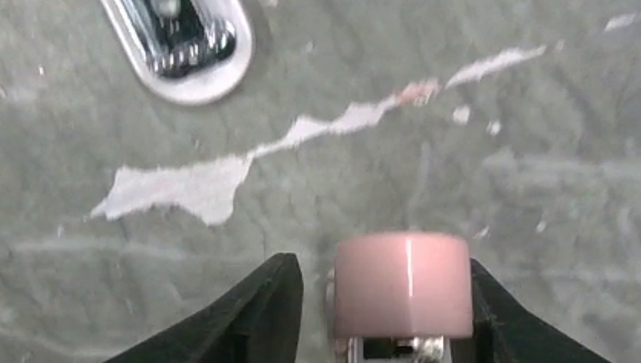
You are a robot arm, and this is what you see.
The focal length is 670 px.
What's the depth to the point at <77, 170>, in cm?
16.5 cm
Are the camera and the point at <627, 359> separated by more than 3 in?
yes
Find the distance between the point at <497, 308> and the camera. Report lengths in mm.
103 mm
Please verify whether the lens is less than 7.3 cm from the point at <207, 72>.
no
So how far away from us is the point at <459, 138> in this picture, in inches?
6.4 in
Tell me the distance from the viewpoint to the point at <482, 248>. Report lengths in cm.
16.8 cm
